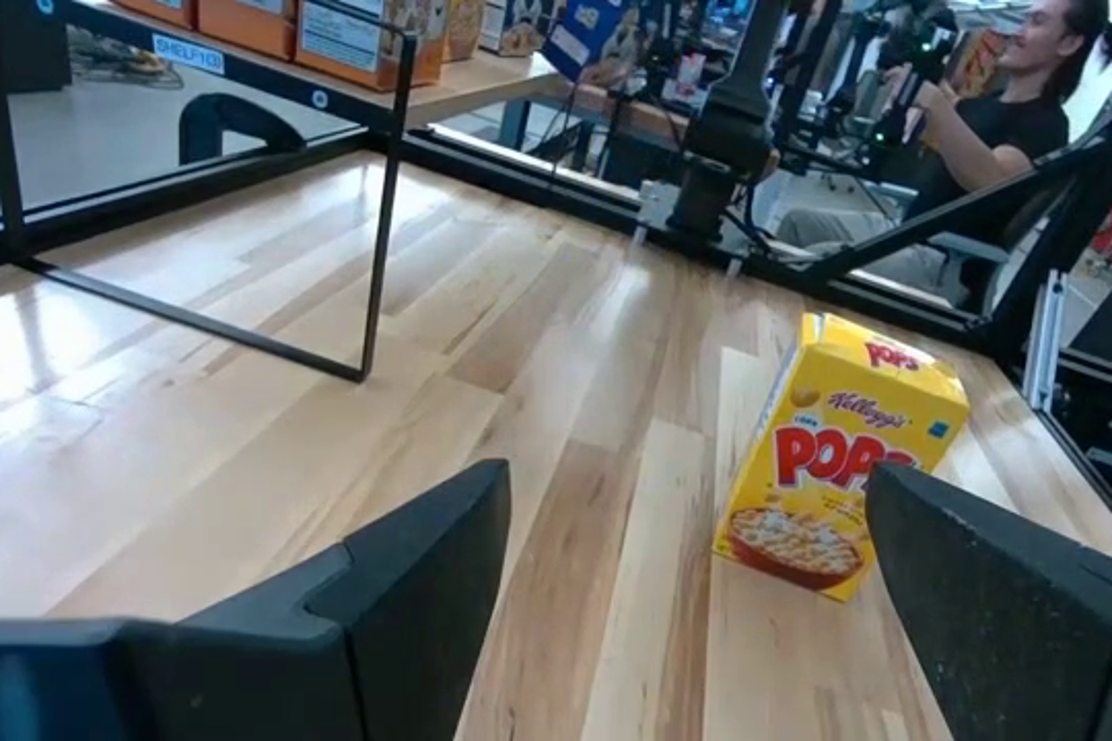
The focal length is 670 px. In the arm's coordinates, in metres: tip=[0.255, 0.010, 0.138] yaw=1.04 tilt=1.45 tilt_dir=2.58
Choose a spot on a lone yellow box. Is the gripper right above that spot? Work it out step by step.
Lone yellow box: at (843, 453)
Going straight down, the gripper lands: below the picture
Error right in the picture ≈ 0.105 m
Error up in the picture ≈ 0.160 m
Picture right, in the arm's axes = (cos(yaw), sin(yaw)) = (cos(1.04), sin(1.04)) = (0.506, 0.862)
Picture up, in the arm's axes = (-sin(yaw), cos(yaw)) = (-0.862, 0.506)
Move = error right × picture right + error up × picture up = 0.105 × (0.506, 0.862) + 0.160 × (-0.862, 0.506) = (-0.085, 0.171) m
New position = tip + move = (0.255, 0.010) + (-0.085, 0.171) = (0.170, 0.181) m
Distance to move = √((-0.085)² + 0.171²) = 0.191 m
Lined up (within 0.02 m)? 0.191 ≥ 0.02, so no
